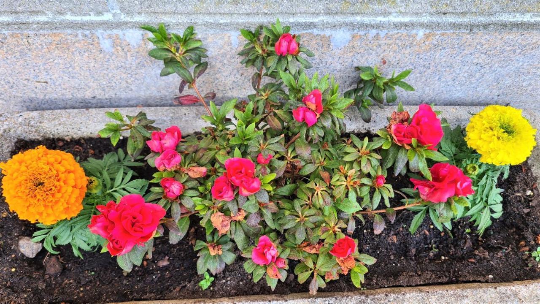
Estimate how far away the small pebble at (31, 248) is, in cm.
39.5
